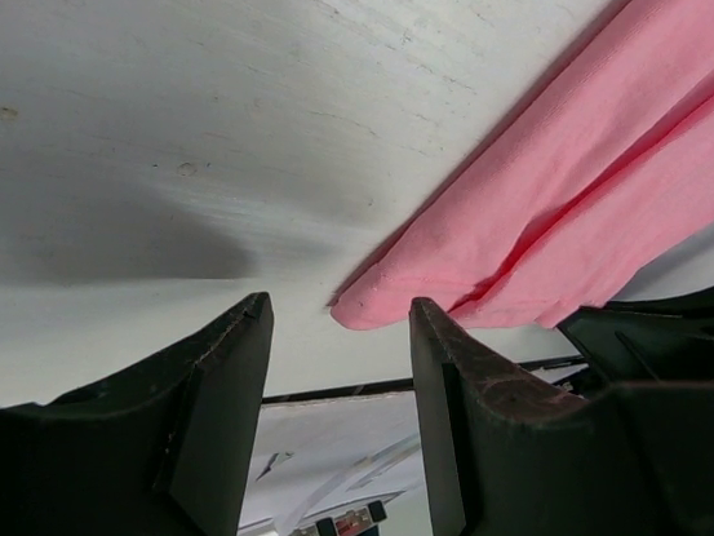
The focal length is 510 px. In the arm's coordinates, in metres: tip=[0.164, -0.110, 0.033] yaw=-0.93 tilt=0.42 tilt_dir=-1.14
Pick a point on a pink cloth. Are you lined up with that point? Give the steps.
Pink cloth: pixel (648, 140)
Where the gripper would land: (315, 256)
Error right in the image ≈ 0.121 m
Error up in the image ≈ 0.011 m
Image right, in the arm's axes = (cos(yaw), sin(yaw)) = (cos(-0.93), sin(-0.93)) = (0.598, -0.802)
Image up, in the arm's axes = (-sin(yaw), cos(yaw)) = (0.802, 0.598)
Move = error right × image right + error up × image up = 0.121 × (0.598, -0.802) + 0.011 × (0.802, 0.598) = (0.081, -0.090) m
Target = tip + move = (0.164, -0.110) + (0.081, -0.090) = (0.245, -0.200) m
Distance to move = √(0.081² + (-0.090)²) = 0.121 m
Lined up (within 0.02 m)? 0.121 ≥ 0.02, so no
